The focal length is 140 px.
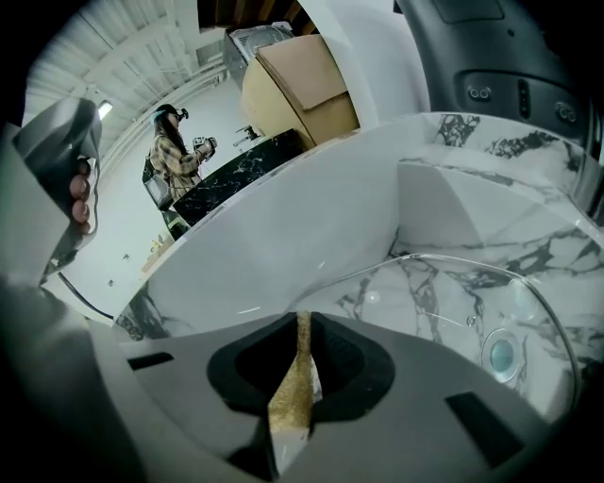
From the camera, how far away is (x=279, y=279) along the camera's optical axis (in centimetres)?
11.5

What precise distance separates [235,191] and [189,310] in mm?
460

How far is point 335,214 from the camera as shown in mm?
112

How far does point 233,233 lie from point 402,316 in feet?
0.603

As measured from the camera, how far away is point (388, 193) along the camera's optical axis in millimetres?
132

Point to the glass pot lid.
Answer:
(444, 293)

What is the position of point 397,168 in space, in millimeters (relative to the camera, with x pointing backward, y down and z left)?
(-122, -77, -96)

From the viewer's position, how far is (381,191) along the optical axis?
0.417 feet

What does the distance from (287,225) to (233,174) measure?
454 mm

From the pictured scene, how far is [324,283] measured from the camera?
14.7cm

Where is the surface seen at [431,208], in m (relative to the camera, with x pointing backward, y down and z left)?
(-0.115, -0.035, -0.130)

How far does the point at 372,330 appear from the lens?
2.84 inches

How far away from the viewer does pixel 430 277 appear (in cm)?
14.4

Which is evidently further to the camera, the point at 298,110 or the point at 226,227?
the point at 298,110

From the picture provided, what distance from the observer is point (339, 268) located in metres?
0.148

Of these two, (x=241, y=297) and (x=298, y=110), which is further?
(x=298, y=110)

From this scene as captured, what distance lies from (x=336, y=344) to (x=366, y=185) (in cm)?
12.2
